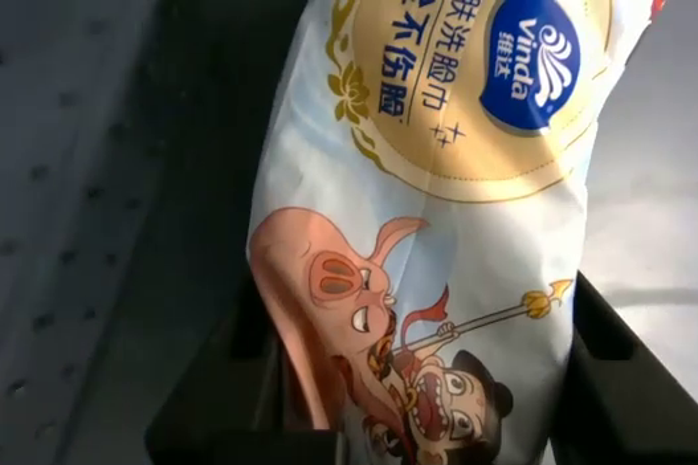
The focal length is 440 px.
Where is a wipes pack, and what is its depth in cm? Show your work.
Position in the image: (419, 224)
Endpoints: (260, 170), (580, 254)
Span in pixels = sqrt((580 - 260)**2 + (254 - 170)**2) = 331 px
True span ~ 7.3 cm
Distance from the camera = focal length * true span / span in pixels = 440 * 7.3 / 331 = 9.7 cm
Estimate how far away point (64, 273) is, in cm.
17.9
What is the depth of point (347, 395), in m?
0.09
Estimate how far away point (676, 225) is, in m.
0.19
